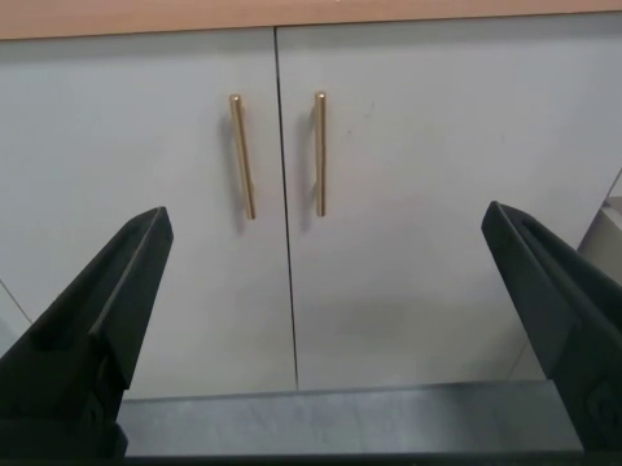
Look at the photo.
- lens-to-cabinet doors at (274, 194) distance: 47 cm.
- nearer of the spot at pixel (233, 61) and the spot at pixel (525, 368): The spot at pixel (233, 61).
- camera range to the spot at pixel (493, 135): 44 cm.
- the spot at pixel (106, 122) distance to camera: 40 cm.
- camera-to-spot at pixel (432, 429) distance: 84 cm.
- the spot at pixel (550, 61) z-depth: 39 cm.
